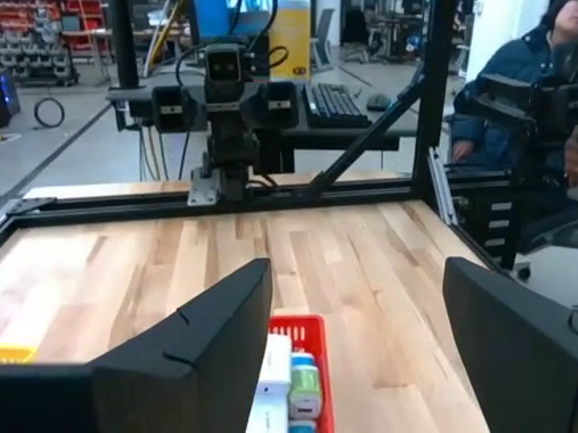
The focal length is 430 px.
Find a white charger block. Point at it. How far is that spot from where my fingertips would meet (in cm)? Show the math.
Where the fingertips would meet: at (361, 273), depth ≈ 11.0 cm
White charger block: at (274, 377), depth ≈ 33.8 cm
Ahead = object depth - fingertip depth = 33.8 - 11.0 = 22.8 cm
Right of the fingertips ≈ -4.7 cm
Down from the fingertips ≈ 12.3 cm
Distance = √(ahead² + right² + down²) = √(22.8² + (-4.7)² + 12.3²) = 26.3 cm
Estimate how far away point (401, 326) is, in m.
0.50
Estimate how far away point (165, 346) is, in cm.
6.2
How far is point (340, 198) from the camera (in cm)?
80.0
